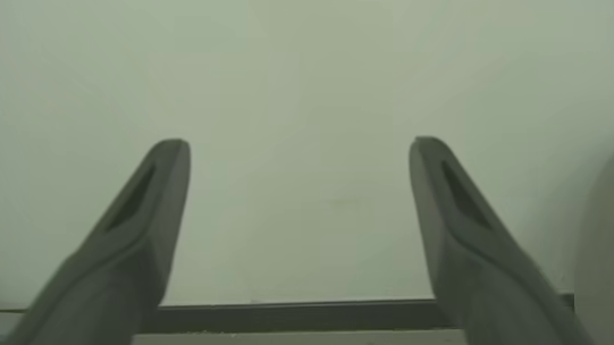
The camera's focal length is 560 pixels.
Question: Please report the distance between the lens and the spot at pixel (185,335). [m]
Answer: 0.836 m.

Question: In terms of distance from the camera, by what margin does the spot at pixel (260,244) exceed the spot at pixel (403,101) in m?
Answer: 0.145 m.

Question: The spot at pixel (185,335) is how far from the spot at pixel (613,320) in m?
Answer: 0.592 m.

